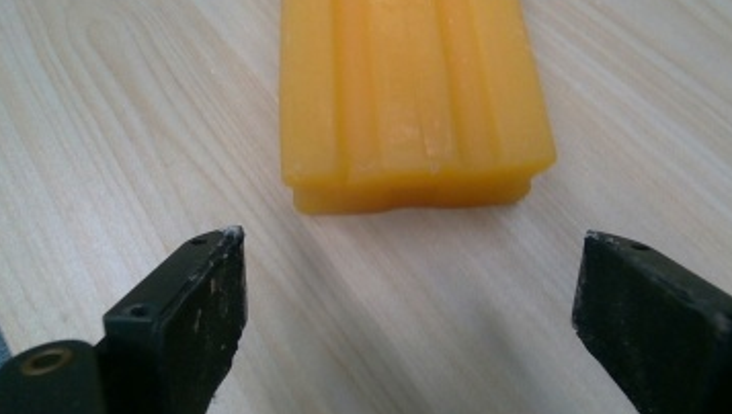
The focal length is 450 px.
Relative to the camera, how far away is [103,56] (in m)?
0.164

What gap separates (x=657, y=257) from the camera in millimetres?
78

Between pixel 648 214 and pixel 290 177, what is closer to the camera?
pixel 290 177

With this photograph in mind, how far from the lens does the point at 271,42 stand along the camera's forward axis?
0.166 metres

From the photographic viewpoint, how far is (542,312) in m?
0.132

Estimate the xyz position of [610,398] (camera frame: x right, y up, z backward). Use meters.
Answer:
(0.069, -0.054, -0.124)

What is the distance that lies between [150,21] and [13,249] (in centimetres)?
9.4

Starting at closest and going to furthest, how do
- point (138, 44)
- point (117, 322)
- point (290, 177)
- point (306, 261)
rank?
1. point (117, 322)
2. point (290, 177)
3. point (306, 261)
4. point (138, 44)

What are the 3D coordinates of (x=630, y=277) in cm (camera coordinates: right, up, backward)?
(4.6, -1.2, -7.7)

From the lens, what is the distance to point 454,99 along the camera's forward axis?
0.123 metres

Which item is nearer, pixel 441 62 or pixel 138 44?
pixel 441 62

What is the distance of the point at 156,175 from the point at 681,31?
19.7 cm

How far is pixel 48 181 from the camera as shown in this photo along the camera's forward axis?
0.484 feet

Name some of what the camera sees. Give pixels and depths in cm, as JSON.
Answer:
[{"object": "block", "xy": [415, 91], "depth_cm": 12.4}]

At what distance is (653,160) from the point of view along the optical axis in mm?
150

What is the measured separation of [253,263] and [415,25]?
0.284 ft

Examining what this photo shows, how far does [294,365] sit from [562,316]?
0.081m

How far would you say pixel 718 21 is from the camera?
0.169 metres
